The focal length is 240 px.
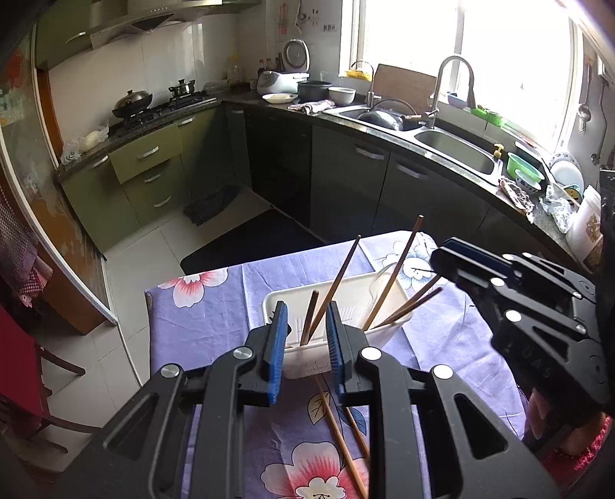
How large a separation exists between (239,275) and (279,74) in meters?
1.307

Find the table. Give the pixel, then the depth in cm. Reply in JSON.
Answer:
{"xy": [215, 307], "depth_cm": 39.1}

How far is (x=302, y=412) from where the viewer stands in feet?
0.909

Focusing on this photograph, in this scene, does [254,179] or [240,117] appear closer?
[240,117]

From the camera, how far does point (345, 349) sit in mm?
81

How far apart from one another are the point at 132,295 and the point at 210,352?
1.275m

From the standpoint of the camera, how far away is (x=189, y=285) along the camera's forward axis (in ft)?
1.383

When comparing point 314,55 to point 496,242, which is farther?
point 314,55

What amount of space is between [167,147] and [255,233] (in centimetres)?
83.8

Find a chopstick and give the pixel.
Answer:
[308,317]

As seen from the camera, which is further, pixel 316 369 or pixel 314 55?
pixel 314 55

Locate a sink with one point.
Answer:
[454,154]

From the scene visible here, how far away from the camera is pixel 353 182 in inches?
39.09

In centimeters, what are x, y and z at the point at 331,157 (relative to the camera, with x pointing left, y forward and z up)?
(-11.5, 100.1, 42.2)

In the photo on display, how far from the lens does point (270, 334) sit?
9.5cm

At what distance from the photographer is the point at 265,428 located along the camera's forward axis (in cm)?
25.8

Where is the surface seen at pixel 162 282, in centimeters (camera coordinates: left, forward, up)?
(89.4, 127.5, -19.2)

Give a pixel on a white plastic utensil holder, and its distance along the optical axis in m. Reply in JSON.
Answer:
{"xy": [348, 294], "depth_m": 0.249}

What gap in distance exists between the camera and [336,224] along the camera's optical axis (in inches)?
49.44

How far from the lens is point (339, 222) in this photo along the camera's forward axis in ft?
3.992

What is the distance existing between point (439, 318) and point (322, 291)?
27.5 cm
